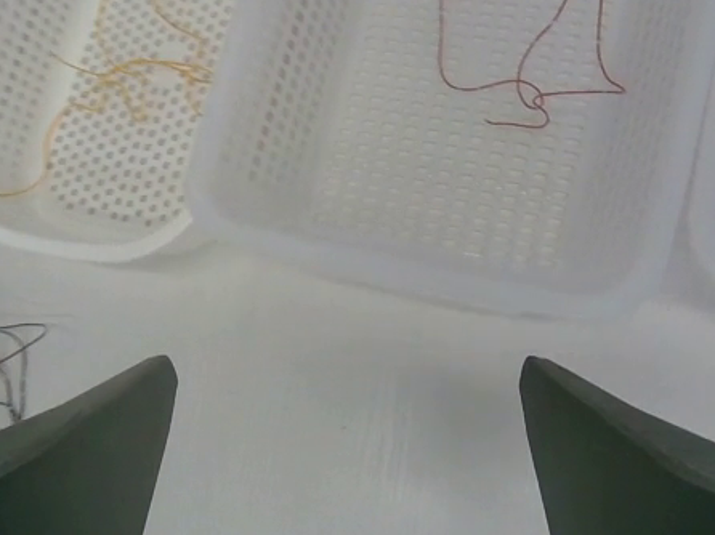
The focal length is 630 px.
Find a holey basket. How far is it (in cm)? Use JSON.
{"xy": [363, 170], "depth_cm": 45.8}
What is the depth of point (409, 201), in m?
0.448
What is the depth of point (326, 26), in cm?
45.3
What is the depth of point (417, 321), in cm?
43.5
